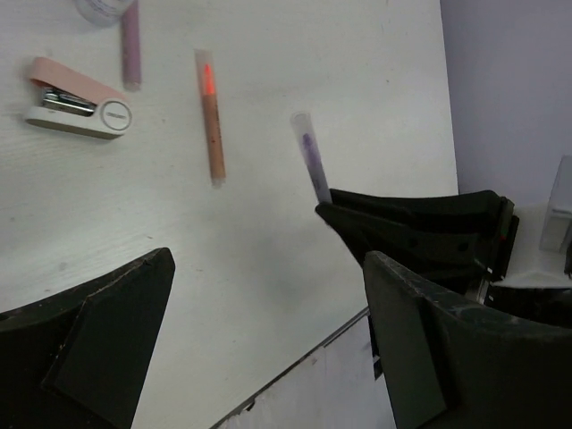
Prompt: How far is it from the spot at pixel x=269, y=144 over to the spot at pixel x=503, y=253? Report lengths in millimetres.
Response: 236

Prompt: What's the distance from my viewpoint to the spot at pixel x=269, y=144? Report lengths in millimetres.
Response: 370

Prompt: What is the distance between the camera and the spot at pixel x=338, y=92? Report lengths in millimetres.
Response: 435

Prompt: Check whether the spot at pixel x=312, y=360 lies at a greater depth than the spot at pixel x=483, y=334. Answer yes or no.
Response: Yes.

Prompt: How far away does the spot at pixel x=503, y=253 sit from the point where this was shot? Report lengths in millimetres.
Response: 222

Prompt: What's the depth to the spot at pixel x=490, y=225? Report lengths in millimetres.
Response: 228

